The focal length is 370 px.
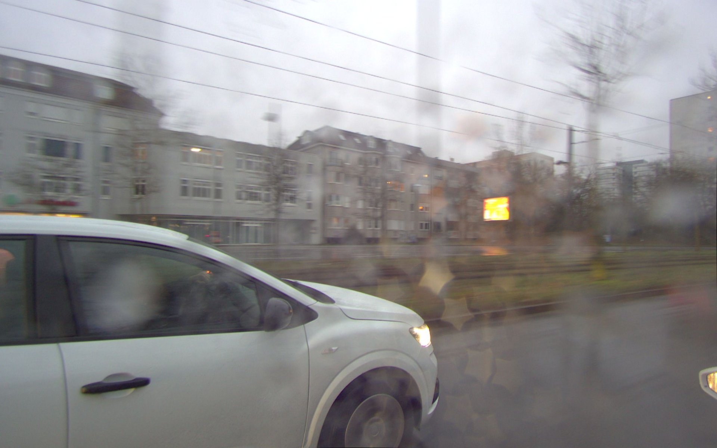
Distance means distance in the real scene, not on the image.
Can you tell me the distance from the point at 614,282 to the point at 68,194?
43.2 meters

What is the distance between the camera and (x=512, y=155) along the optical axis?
22.7m

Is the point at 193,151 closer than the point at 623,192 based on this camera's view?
No

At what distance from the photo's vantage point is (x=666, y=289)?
8945 millimetres

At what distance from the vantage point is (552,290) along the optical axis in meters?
7.56

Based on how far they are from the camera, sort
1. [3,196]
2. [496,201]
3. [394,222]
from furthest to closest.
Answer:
[394,222] > [496,201] > [3,196]

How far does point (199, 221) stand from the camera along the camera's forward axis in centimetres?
3803

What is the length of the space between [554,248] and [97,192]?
4091 centimetres

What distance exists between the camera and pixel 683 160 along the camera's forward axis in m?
31.6

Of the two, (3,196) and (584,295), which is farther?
(3,196)

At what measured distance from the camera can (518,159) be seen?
22442 millimetres

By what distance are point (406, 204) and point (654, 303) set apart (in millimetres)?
51877

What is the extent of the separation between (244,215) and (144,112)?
37.4 metres

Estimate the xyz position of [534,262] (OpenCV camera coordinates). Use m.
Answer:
(7.30, 1.46, 15.53)

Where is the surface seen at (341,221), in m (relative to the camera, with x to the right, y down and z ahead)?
(-2.69, -0.65, 50.65)

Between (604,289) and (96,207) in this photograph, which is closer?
(604,289)

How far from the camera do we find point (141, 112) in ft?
15.3

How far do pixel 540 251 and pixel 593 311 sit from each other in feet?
57.5

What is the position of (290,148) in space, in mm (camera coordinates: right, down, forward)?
(-8599, -9153, 44506)

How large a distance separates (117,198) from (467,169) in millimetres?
55893

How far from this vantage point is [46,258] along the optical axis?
1865 mm

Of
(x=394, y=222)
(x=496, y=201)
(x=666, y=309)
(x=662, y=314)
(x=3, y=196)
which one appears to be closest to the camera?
(x=662, y=314)

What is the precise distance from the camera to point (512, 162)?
2216 centimetres
